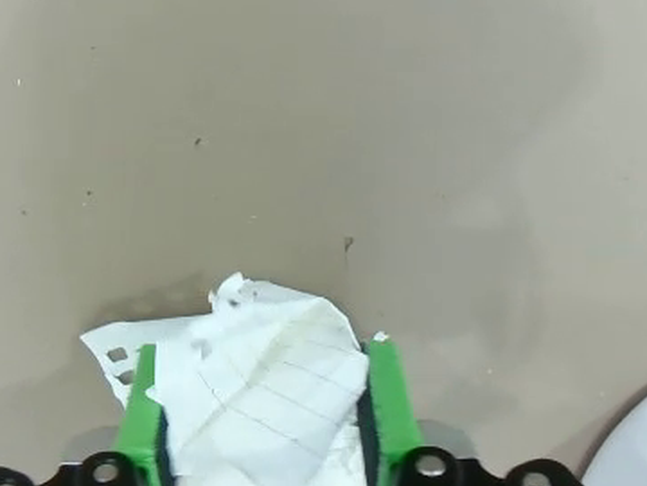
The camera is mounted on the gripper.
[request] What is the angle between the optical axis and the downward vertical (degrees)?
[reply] 31 deg
